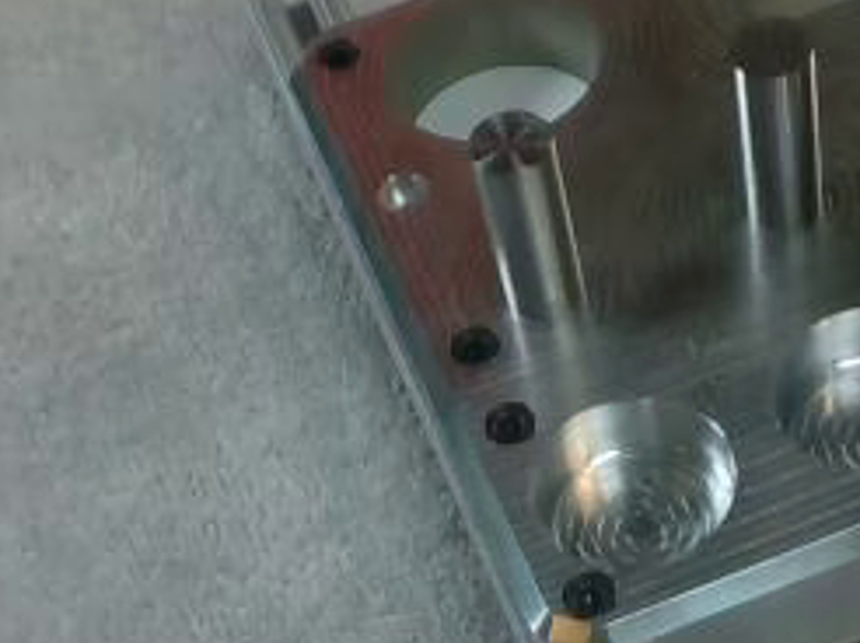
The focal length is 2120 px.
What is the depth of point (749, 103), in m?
0.416
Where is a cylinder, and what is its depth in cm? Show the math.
Position in the image: (512, 152)
Opposite edges: (487, 228), (568, 209)
Size in the image = √((568 - 487)² + (228 - 209)²) = 83 px
True size ≈ 1.6 cm
Depth = focal length × true size / size in the image = 2120 × 1.6 / 83 = 40.9 cm
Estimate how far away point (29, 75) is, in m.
0.578
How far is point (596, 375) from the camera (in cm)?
43.0
